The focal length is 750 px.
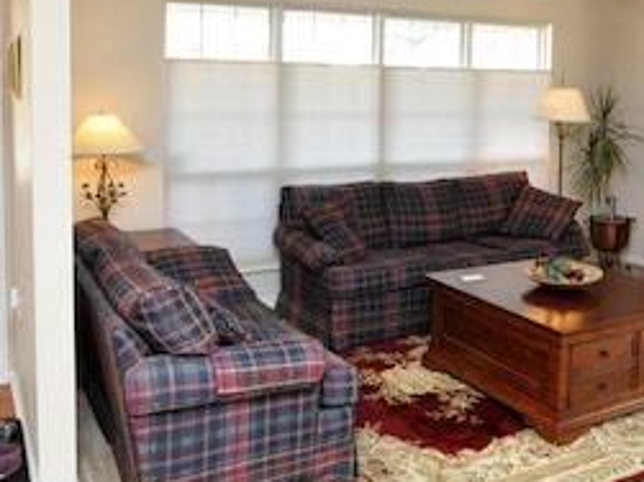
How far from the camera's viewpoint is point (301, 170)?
5.33m

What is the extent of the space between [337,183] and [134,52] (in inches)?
66.6

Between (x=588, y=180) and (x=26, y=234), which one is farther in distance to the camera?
(x=588, y=180)

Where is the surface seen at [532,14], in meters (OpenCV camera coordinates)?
(1.77, -1.91, 5.97)

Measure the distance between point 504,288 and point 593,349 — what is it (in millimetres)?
638

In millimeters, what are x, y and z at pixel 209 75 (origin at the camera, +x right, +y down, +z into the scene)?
(-737, -1112, 4893)

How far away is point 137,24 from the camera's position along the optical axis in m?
4.63

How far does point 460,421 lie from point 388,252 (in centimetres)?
158

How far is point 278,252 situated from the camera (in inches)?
204

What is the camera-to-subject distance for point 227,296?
400cm

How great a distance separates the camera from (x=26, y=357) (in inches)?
126

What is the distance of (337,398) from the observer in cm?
299

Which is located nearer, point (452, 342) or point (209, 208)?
point (452, 342)

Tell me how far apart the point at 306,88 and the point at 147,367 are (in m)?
3.02

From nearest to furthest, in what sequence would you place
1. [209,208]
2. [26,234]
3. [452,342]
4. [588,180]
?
[26,234], [452,342], [209,208], [588,180]

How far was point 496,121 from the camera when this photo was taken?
19.7 ft

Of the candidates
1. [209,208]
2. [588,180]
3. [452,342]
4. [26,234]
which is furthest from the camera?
[588,180]

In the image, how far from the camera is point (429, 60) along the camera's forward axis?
566 centimetres

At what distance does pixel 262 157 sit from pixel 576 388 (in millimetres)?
2662

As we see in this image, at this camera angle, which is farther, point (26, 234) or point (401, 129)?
point (401, 129)

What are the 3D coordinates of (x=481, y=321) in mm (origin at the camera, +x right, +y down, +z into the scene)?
(811, 387, 3817)

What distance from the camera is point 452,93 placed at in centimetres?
576

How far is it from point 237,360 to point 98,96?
254 centimetres
